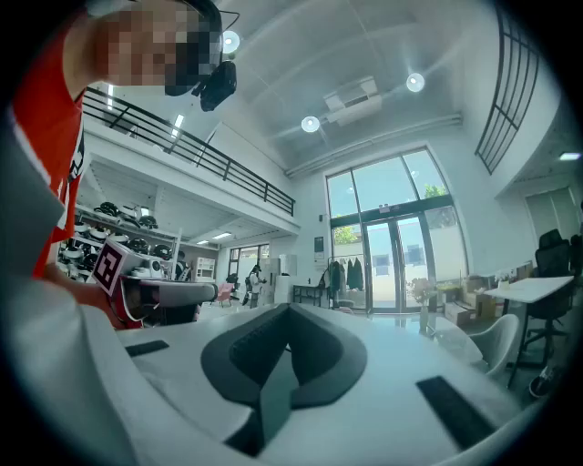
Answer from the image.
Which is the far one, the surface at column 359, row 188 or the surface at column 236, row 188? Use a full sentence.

From the camera's viewpoint, the farther of the surface at column 359, row 188 and the surface at column 236, row 188 is the surface at column 359, row 188.

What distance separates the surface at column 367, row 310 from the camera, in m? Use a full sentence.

The surface at column 367, row 310 sits 3.12 metres from the camera.

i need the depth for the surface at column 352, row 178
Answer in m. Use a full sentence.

The surface at column 352, row 178 lies at roughly 4.54 metres from the camera.

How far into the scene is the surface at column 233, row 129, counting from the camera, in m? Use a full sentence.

Seen from the camera, the surface at column 233, row 129 lies at a depth of 3.61 metres.

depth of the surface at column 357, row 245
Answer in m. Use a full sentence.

Along the camera's viewing axis, the surface at column 357, row 245 is 3.97 metres out.

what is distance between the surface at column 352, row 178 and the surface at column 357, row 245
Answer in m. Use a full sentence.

From the surface at column 352, row 178 to the surface at column 357, row 245 it is 2.40 metres.

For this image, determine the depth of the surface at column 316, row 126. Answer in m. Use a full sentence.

The distance between the lens and the surface at column 316, row 126 is 3.51 metres.

